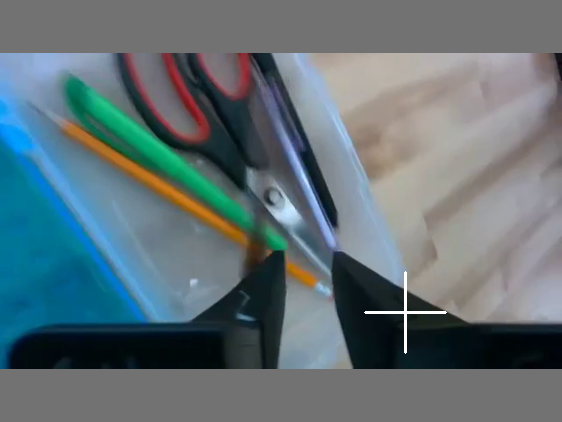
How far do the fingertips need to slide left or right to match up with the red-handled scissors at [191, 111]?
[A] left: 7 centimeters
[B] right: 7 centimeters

[A]

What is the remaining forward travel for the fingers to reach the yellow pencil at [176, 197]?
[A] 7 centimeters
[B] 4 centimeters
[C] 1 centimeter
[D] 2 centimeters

[A]

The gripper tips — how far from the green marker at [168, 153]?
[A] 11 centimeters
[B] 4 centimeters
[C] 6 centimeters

[A]

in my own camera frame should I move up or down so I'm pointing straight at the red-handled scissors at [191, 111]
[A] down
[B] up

[B]

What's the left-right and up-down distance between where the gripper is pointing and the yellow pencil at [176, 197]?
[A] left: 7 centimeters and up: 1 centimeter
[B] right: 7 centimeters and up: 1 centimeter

[A]

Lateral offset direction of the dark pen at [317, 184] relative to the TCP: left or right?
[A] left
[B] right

[B]

